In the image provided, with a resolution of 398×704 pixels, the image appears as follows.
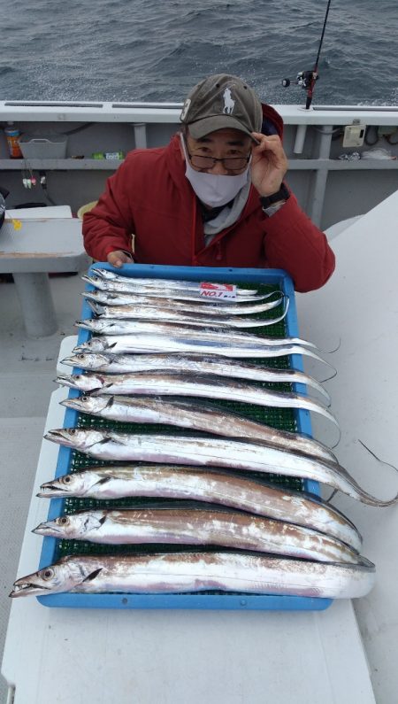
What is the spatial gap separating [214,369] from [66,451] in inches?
28.6

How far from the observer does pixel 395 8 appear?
17719mm

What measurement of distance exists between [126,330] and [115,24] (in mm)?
19818

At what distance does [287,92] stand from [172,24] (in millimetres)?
9657

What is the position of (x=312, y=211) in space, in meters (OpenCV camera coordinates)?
(1.41, -1.75, 5.45)

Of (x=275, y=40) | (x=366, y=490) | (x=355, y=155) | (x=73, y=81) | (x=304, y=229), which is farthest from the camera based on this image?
(x=275, y=40)

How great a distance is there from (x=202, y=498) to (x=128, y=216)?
1.87 metres

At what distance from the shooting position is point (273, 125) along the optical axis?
2.41m

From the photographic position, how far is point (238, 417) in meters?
1.81

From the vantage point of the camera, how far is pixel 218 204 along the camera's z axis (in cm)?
240

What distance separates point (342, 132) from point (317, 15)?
15837 millimetres

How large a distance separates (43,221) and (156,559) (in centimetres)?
322

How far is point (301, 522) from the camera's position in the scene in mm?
1548

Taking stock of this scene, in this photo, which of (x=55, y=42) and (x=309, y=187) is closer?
(x=309, y=187)

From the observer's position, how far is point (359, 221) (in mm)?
3131

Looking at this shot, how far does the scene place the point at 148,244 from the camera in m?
2.81

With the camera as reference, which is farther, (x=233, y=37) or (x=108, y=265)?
(x=233, y=37)

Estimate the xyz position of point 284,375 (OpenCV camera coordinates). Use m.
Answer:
(0.39, 0.10, 1.99)

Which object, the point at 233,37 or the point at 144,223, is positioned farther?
the point at 233,37

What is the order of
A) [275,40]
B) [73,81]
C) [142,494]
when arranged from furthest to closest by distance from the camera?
[275,40] > [73,81] > [142,494]

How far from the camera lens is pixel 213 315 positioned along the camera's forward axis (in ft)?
7.64

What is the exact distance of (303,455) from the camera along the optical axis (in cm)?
171

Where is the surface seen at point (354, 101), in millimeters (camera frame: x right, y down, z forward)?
(3684, -5940, 10383)
